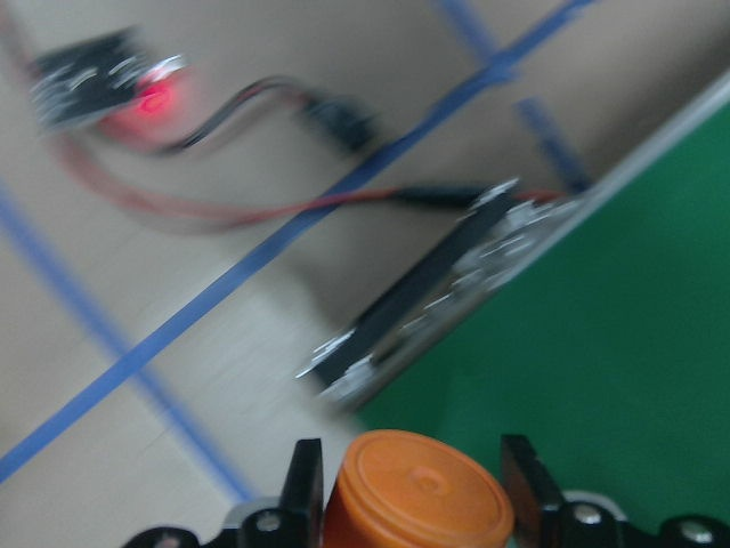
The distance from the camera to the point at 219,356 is 0.28 m.
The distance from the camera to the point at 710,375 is 0.22 m.
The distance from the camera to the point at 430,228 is 0.28 m.
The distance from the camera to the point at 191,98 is 0.27 m.
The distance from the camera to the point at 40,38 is 0.26 m.
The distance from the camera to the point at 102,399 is 0.28 m.
